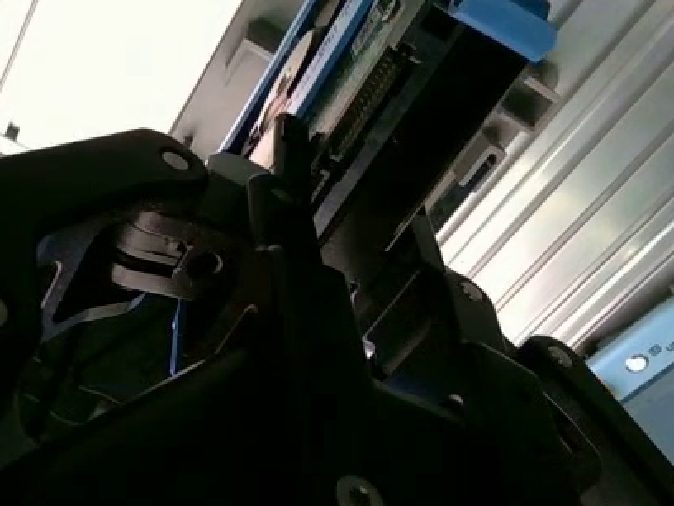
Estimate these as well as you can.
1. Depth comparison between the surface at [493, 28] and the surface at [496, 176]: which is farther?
The surface at [496, 176].
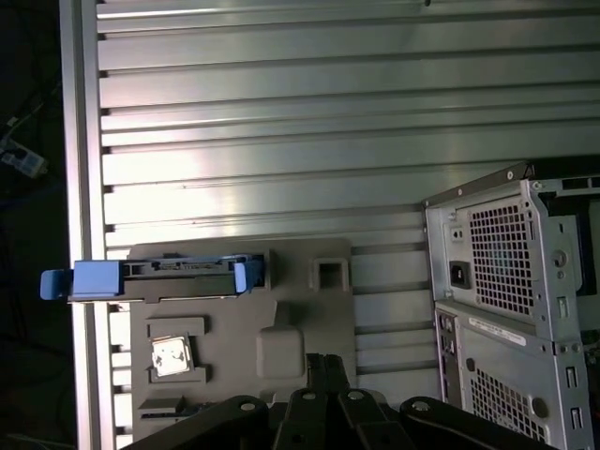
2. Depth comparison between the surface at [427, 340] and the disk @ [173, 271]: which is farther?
The surface at [427, 340].
